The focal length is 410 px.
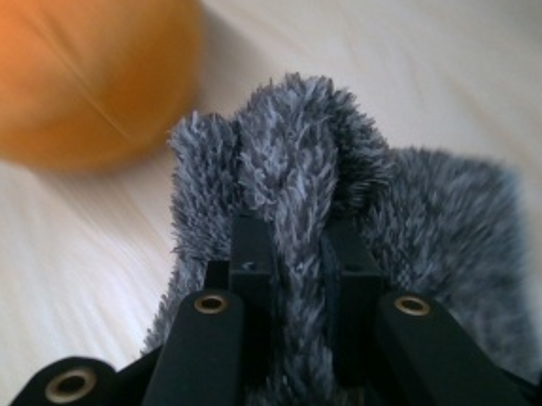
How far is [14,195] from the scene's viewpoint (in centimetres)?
20.6

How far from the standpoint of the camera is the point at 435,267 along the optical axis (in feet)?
0.346

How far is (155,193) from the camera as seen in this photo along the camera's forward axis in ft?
0.634

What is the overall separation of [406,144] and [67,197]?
0.165 m

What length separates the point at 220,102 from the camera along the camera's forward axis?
0.213 metres

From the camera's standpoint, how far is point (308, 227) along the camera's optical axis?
0.284 ft

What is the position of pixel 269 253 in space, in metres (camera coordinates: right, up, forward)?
(0.000, -0.010, 0.080)

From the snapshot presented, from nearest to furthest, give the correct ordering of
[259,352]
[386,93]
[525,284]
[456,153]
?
[259,352] < [525,284] < [456,153] < [386,93]

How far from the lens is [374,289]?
7.4 centimetres

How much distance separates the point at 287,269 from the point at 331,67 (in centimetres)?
15.6

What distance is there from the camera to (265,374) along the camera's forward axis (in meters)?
0.077

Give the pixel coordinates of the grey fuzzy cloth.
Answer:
(431, 208)

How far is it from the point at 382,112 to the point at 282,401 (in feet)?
0.497

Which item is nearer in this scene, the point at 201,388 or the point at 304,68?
the point at 201,388

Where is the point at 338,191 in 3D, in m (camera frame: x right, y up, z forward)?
(0.016, 0.003, 0.098)

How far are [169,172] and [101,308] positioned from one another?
70 millimetres

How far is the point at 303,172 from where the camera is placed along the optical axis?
89 mm

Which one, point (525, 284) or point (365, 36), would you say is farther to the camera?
point (365, 36)
